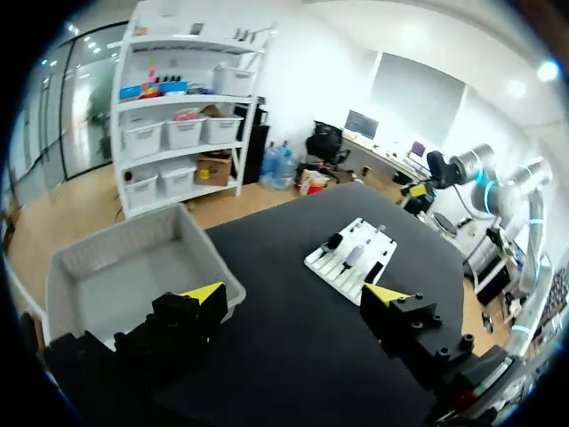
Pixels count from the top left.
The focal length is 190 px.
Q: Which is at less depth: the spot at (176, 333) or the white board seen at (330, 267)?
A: the spot at (176, 333)
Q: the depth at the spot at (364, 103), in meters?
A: around 2.602 m
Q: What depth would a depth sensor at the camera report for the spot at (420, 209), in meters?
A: around 2.136 m
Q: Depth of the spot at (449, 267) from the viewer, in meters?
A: around 0.504 m
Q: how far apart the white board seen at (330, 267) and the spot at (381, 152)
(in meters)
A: around 2.464 m
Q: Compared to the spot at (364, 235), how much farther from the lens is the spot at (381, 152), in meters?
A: around 1.786 m
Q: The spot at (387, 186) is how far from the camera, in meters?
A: around 1.420 m
